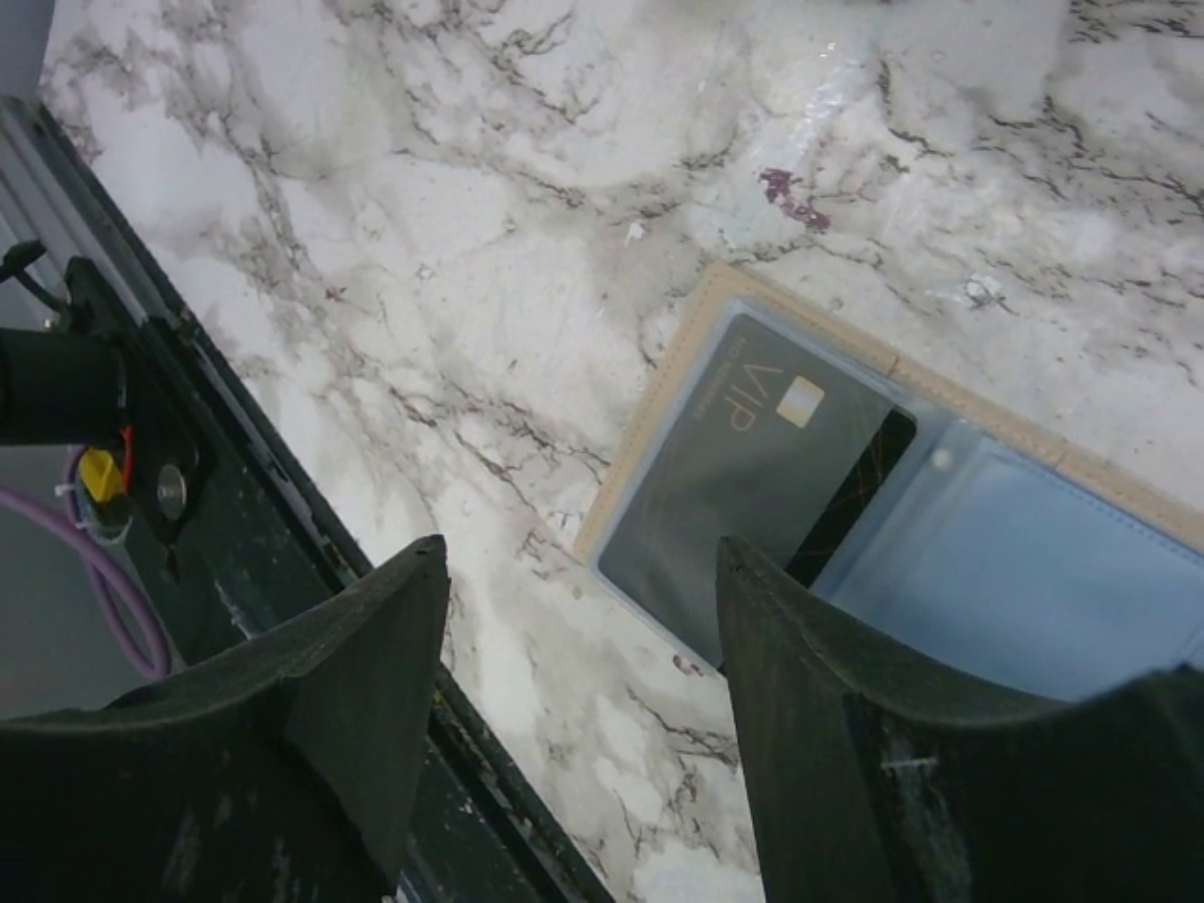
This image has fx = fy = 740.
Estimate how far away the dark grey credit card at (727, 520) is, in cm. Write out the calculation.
Actual size ~ 8.5 cm
Edges: (661, 621), (831, 366)
Size in pixels = sqrt((831 - 661)**2 + (621 - 366)**2) = 306 px
Depth = focal length * actual size / size in pixels = 740 * 8.5 / 306 = 20.6 cm
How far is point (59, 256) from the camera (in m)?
0.488
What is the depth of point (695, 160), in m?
0.214
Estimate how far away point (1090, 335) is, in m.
0.161
